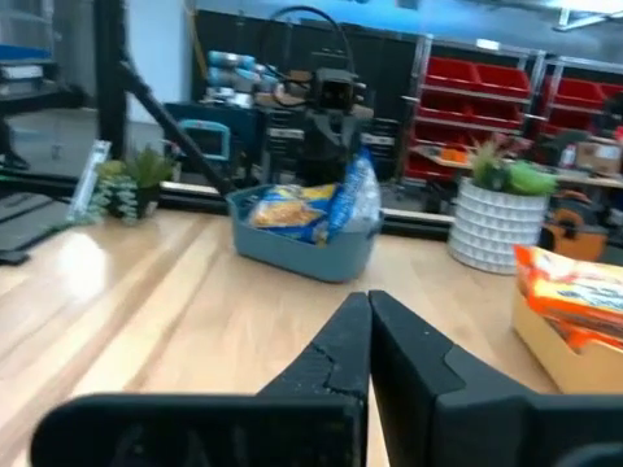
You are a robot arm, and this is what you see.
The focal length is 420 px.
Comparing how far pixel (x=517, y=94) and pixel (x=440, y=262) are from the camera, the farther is pixel (x=517, y=94).
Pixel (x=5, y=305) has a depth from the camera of 410 mm.
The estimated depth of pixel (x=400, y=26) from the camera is 4206 mm.
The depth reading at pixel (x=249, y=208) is 605 mm.
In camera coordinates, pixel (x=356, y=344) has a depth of 74 mm.
